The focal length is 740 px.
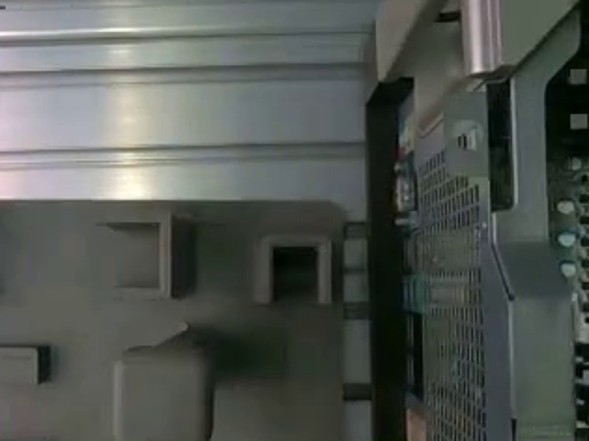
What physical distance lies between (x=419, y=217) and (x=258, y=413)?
0.124 metres

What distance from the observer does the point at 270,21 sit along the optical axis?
1.219ft

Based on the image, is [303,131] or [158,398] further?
[303,131]

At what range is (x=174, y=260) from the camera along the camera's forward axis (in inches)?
12.70

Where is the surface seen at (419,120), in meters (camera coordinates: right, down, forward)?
(0.051, -0.041, 0.309)

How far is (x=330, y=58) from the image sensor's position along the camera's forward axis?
0.371m

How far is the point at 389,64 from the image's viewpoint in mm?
294

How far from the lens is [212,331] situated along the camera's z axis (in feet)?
1.159

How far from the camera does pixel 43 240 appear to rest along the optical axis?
13.94 inches

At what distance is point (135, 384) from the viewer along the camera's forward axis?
21.4cm

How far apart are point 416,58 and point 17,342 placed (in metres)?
0.225

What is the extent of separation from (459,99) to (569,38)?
37mm

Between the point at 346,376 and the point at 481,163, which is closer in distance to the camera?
the point at 481,163

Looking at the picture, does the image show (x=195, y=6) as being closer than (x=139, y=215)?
No

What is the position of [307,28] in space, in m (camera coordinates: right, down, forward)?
(0.006, -0.094, 0.372)

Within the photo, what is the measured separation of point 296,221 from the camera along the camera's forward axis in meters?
0.360

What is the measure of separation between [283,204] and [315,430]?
0.363 feet
